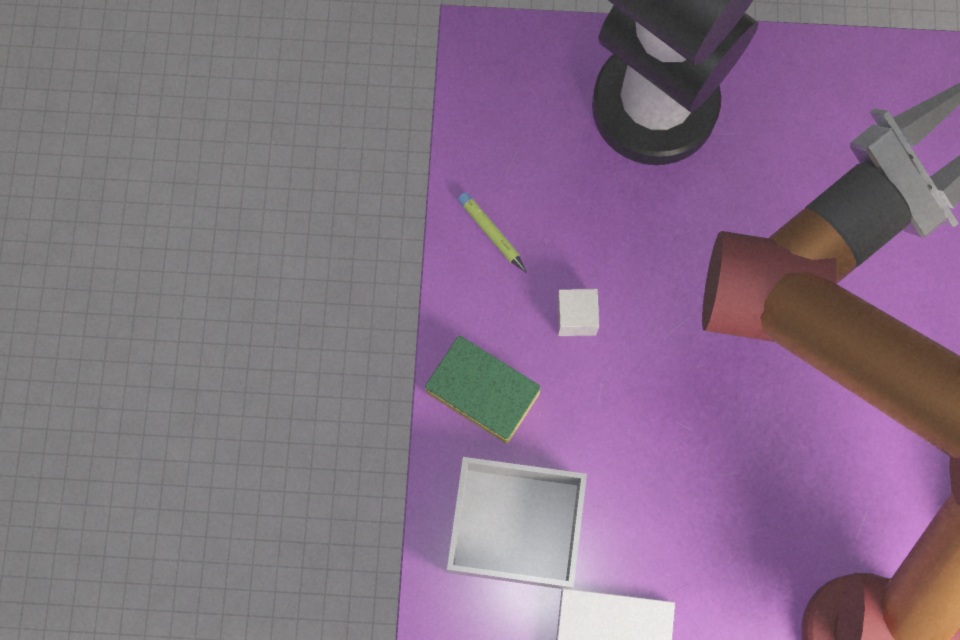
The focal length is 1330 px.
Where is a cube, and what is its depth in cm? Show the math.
Position in the image: (577, 312)
Opposite edges: (578, 289), (578, 335)
Apparent span = 335 - 289 = 46 px
Physical span ≈ 4.8 cm
Distance from the camera = focal length × physical span / apparent span = 1330 × 4.8 / 46 = 138.8 cm
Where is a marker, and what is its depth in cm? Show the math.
Position in the image: (491, 230)
Opposite edges: (461, 194), (526, 272)
Apparent span = √((526 - 461)² + (272 - 194)²) = 102 px
Physical span ≈ 11.2 cm
Distance from the camera = focal length × physical span / apparent span = 1330 × 11.2 / 102 = 146.0 cm
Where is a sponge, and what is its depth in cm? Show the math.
Position in the image: (482, 389)
Opposite edges: (440, 362), (524, 415)
Apparent span = √((524 - 440)² + (415 - 362)²) = 99 px
Physical span ≈ 10.3 cm
Distance from the camera = focal length × physical span / apparent span = 1330 × 10.3 / 99 = 138.4 cm
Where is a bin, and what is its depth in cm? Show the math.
Position in the image: (517, 523)
Opposite edges: (455, 515), (579, 532)
Apparent span = √((579 - 455)² + (532 - 515)²) = 125 px
Physical span ≈ 13.0 cm
Distance from the camera = focal length × physical span / apparent span = 1330 × 13.0 / 125 = 138.3 cm
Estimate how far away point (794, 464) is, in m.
1.38
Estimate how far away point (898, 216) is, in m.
1.12
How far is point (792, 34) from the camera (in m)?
1.50
